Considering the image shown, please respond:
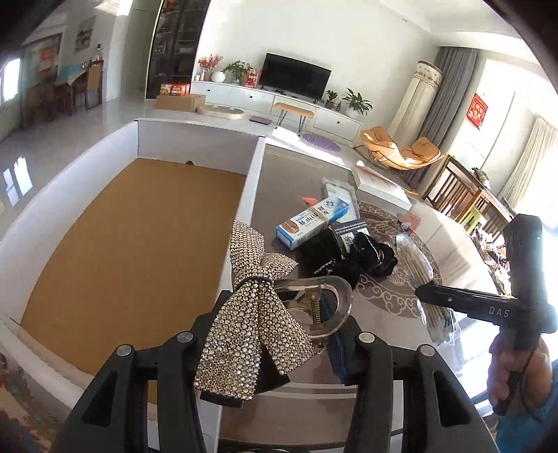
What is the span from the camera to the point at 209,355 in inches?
2.66

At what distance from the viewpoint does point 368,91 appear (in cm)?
221.9

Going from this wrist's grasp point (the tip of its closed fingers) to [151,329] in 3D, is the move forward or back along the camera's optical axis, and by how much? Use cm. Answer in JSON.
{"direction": "forward", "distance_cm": 7.3}

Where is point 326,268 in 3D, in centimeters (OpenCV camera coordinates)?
(7.8, 3.9, 30.5)

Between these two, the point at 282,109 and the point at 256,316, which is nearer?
the point at 256,316

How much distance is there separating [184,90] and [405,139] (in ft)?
9.97

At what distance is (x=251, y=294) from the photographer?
8.9 centimetres

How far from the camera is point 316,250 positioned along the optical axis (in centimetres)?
31.5

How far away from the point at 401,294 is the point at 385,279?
0.143ft

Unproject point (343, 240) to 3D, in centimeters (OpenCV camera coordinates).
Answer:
(11.2, -0.2, 32.9)

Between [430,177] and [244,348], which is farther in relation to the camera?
[430,177]

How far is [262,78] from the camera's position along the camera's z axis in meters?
2.29

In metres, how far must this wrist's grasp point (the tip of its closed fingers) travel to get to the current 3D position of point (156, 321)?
0.17

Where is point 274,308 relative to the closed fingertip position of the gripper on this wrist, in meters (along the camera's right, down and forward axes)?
(0.001, -0.007, -0.044)

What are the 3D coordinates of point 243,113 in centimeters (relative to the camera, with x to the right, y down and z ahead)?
(-37.6, -163.2, 237.2)

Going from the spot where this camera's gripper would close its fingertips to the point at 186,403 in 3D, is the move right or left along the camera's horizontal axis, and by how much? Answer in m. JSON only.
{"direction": "left", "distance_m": 0.026}

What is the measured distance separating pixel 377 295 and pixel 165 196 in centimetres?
41.1

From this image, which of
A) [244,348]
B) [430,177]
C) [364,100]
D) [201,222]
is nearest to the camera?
[244,348]

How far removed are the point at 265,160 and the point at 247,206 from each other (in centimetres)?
34.3

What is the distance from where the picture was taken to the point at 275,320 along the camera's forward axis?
0.08 m

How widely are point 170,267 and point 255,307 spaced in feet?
0.73

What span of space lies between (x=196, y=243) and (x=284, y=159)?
0.39 metres

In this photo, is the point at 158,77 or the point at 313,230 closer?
the point at 313,230

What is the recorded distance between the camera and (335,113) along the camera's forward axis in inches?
93.94

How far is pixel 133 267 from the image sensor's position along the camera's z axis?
9.75 inches

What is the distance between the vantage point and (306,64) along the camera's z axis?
2085 millimetres

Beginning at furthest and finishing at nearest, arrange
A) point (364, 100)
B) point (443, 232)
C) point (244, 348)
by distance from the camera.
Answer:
point (364, 100), point (443, 232), point (244, 348)
